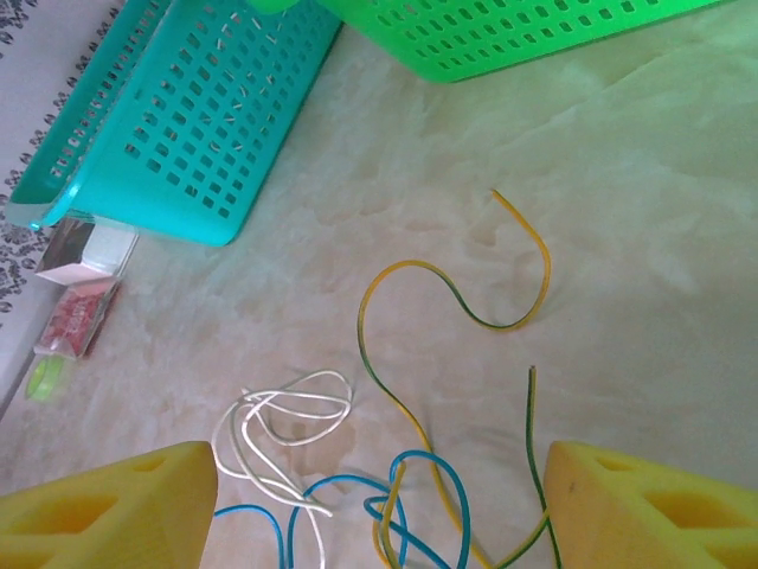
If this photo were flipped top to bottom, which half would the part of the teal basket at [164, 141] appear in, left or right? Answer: left
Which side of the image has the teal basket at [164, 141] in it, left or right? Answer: left
